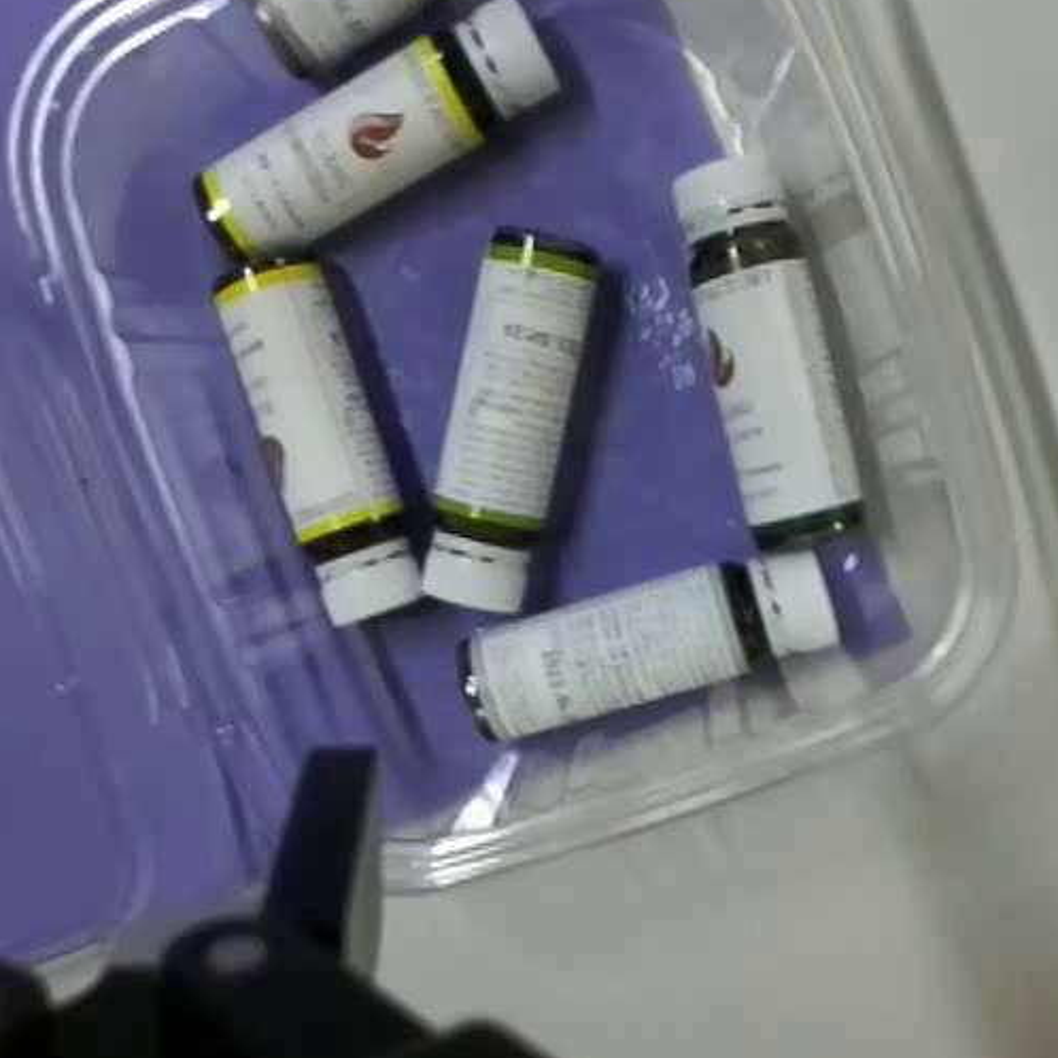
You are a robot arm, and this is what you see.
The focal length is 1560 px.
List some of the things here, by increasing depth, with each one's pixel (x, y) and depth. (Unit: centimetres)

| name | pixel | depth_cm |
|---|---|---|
| small bottle | [755, 296] | 31.2 |
| small bottle | [532, 304] | 31.8 |
| small bottle | [702, 627] | 32.2 |
| small bottle | [323, 449] | 33.1 |

